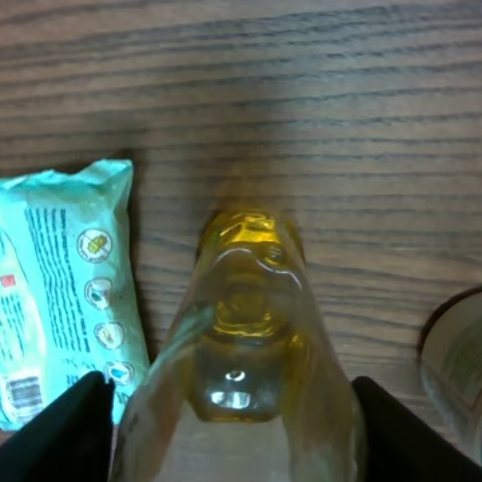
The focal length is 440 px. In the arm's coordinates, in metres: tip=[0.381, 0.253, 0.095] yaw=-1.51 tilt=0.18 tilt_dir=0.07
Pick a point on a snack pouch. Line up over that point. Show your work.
Snack pouch: at (35, 226)
Going straight down, the gripper lands at: (242, 261)
Offset right in the image ≈ -0.077 m
Offset up in the image ≈ 0.022 m
Image right, in the arm's axes = (cos(yaw), sin(yaw)) = (cos(-1.51), sin(-1.51)) = (0.061, -0.998)
Image up, in the arm's axes = (-sin(yaw), cos(yaw)) = (0.998, 0.061)
Move = offset right · image right + offset up · image up = -0.077 · (0.061, -0.998) + 0.022 · (0.998, 0.061) = (0.017, 0.078) m
Goal = tip + move = (0.381, 0.253) + (0.017, 0.078) = (0.398, 0.331) m
Distance to move = √(0.017² + 0.078²) = 0.080 m
Already lined up (within 0.02 m)? 0.080 ≥ 0.02, so no
